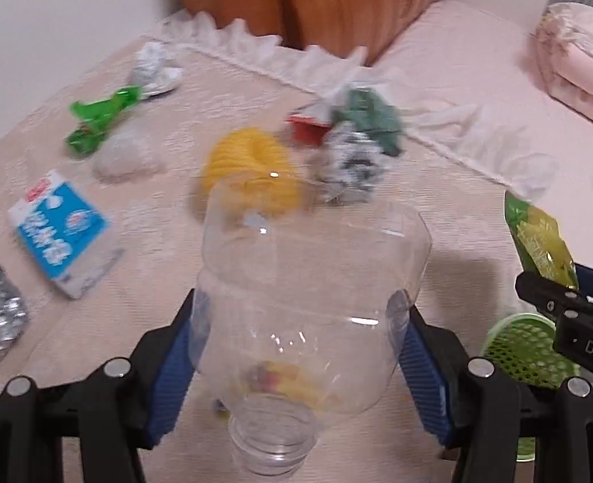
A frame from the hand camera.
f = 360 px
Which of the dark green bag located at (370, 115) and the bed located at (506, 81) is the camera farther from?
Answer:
bed
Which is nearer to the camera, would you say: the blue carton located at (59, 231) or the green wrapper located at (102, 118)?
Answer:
blue carton
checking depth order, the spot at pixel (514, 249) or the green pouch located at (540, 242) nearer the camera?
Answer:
green pouch located at (540, 242)
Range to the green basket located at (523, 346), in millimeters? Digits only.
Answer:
600
